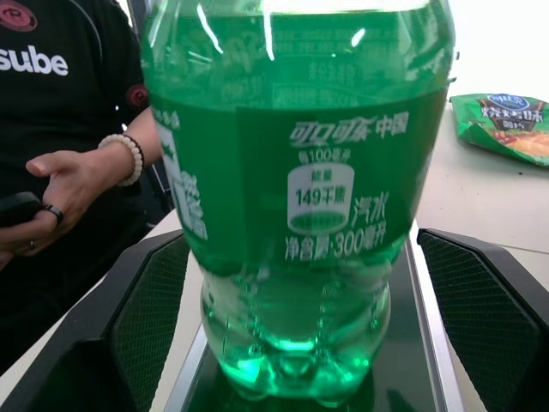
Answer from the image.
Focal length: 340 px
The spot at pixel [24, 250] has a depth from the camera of 0.373 m.
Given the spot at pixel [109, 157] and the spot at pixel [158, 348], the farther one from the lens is the spot at pixel [109, 157].
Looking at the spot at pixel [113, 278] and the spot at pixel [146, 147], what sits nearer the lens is the spot at pixel [113, 278].
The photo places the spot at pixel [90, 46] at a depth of 0.538 m.
